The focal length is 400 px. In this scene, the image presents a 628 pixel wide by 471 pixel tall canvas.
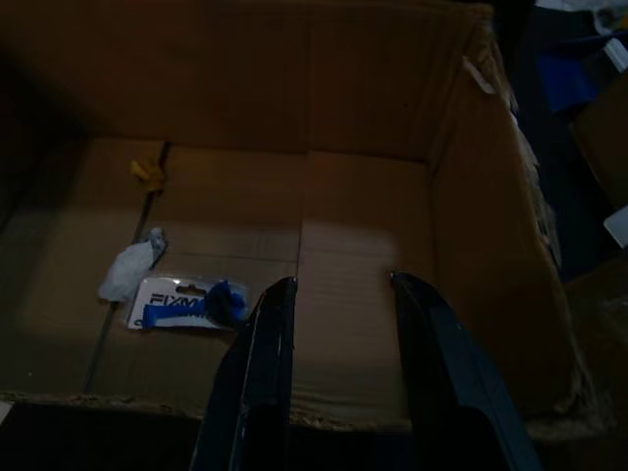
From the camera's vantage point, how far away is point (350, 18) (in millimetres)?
311

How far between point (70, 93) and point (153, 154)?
9.3cm

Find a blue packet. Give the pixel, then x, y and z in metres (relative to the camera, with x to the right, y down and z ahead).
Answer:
(186, 303), at (-0.111, 0.063, 0.345)

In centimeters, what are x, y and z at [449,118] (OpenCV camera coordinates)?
(12.0, -10.0, 35.6)

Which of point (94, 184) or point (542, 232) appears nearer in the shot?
point (542, 232)

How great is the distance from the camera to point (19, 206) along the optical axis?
15.67 inches

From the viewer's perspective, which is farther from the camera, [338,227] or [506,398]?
[338,227]

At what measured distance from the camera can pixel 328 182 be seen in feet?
1.35

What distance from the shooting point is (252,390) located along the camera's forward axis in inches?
2.67

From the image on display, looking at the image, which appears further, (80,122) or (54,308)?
(80,122)

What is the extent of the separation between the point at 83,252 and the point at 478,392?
0.39 metres

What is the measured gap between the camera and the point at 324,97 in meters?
0.37

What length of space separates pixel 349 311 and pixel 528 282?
0.16 meters

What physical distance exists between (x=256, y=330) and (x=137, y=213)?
1.165 feet

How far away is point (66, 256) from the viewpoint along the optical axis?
0.37m

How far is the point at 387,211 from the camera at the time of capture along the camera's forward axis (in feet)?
1.31

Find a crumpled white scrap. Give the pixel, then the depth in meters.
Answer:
[130, 267], 0.357 meters

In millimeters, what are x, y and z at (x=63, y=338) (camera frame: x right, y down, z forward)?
(-211, 90, 335)

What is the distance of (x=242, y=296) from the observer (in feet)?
1.13

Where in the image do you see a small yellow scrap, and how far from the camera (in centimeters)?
(148, 173), 40.3 centimeters
